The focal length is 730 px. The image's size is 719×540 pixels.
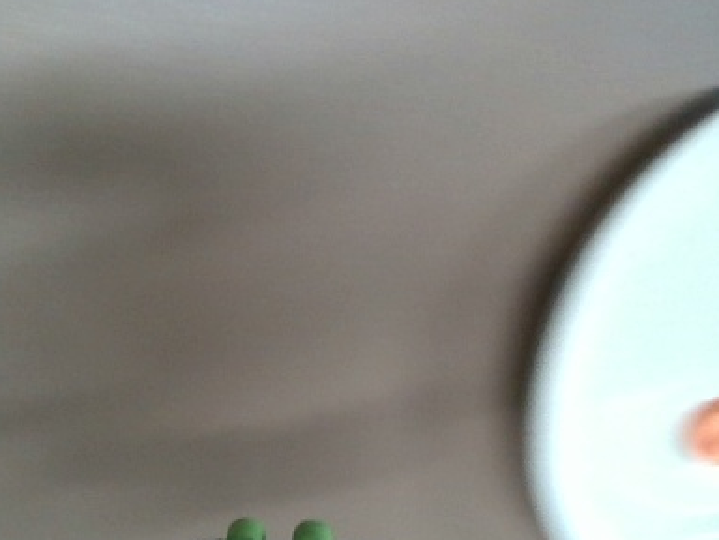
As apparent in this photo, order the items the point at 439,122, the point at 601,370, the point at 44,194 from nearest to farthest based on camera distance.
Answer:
the point at 44,194 < the point at 439,122 < the point at 601,370

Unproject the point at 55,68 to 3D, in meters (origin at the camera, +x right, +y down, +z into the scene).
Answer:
(-0.076, -0.050, 0.182)

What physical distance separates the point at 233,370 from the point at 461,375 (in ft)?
0.241

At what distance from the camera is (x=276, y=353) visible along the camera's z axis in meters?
0.217

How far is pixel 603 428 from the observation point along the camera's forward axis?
249 mm

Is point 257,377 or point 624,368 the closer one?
point 257,377

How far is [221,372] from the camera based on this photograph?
214mm

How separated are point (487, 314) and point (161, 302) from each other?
0.329ft

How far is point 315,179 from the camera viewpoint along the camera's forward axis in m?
0.206

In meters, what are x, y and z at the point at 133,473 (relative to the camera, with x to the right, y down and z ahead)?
(-0.069, 0.062, 0.216)

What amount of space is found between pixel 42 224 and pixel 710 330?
21.6 centimetres

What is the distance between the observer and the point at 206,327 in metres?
0.209

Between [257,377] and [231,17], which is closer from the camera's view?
[231,17]

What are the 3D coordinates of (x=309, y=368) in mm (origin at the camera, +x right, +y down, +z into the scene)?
(-15, 30, 221)

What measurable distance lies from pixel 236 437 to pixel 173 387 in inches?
1.03

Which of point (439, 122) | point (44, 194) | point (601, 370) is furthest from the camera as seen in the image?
point (601, 370)

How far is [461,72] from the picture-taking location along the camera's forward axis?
0.209 meters

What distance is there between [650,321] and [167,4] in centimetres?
17.7

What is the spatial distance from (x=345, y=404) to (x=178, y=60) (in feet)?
0.366

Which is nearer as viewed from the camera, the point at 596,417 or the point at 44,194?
the point at 44,194

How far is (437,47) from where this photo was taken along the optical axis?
0.673 feet

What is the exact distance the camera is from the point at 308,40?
196 millimetres

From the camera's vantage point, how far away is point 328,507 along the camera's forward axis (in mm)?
236
